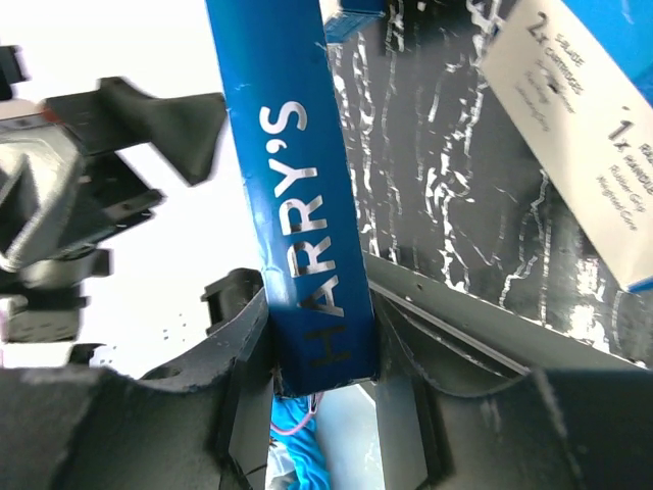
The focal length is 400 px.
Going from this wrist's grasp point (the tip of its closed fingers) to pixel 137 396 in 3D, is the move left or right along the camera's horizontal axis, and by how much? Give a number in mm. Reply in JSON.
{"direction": "left", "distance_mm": 19}

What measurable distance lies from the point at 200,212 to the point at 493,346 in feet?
2.070

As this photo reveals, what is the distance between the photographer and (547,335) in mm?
214

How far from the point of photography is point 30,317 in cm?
32.3

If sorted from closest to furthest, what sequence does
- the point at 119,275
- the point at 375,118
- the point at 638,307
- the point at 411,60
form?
1. the point at 638,307
2. the point at 411,60
3. the point at 375,118
4. the point at 119,275

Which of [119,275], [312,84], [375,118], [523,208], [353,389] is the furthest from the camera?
[119,275]

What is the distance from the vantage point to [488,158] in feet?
0.775

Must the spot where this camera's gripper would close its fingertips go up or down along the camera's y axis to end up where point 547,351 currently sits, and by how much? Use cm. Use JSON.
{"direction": "down", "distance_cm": 3.7}

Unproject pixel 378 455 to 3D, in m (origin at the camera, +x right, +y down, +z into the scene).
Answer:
(0.053, 0.232, 0.447)

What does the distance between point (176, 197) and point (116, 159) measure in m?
0.491

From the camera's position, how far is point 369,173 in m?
0.385

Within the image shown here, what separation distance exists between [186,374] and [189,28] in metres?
0.775

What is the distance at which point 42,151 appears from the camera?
167 millimetres

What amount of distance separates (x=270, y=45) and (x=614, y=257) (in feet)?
0.437

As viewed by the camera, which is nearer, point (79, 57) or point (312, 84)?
point (312, 84)

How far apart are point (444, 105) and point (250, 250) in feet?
1.984

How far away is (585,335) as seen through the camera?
191 mm

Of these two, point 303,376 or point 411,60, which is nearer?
point 303,376

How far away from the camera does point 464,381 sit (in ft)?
0.223

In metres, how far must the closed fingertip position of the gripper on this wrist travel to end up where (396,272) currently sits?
0.225

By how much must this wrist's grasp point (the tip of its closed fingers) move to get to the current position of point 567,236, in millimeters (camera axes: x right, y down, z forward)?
(117, -26, 44)

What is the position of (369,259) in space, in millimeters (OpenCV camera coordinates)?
(41, 11, 417)

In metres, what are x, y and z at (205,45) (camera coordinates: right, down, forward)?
(-0.223, -0.364, 0.708)

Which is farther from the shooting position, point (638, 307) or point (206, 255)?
point (206, 255)

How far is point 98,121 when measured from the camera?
269mm

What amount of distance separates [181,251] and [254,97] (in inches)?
28.03

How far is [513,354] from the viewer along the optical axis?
0.243 metres
